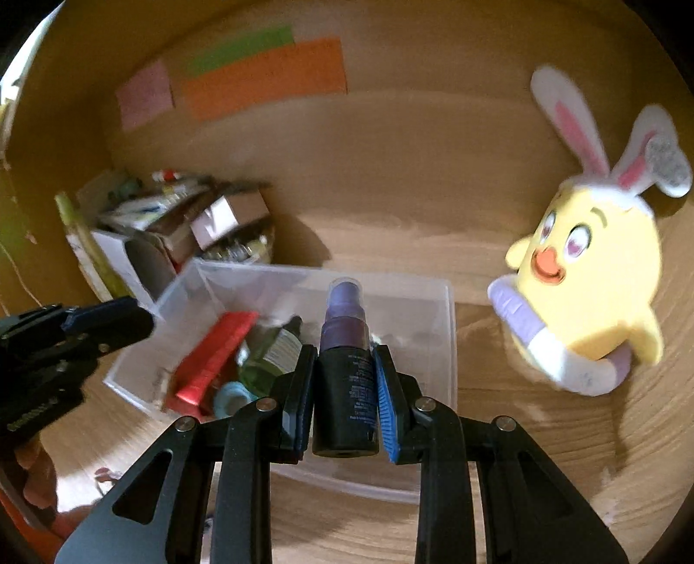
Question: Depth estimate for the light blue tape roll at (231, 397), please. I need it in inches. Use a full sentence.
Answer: Looking through the camera, the light blue tape roll at (231, 397) is about 8.0 inches away.

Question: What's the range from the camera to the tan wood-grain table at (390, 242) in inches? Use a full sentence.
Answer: The depth of the tan wood-grain table at (390, 242) is 12.4 inches.

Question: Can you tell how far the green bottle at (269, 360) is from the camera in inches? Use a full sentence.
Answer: The green bottle at (269, 360) sits 7.3 inches from the camera.

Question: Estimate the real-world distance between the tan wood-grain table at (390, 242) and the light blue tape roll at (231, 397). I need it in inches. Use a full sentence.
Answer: Between the tan wood-grain table at (390, 242) and the light blue tape roll at (231, 397), the distance is 9.5 inches.

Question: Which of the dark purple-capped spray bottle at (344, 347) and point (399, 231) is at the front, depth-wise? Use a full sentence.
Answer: Of the two, the dark purple-capped spray bottle at (344, 347) and point (399, 231), the one nearest the camera is the dark purple-capped spray bottle at (344, 347).

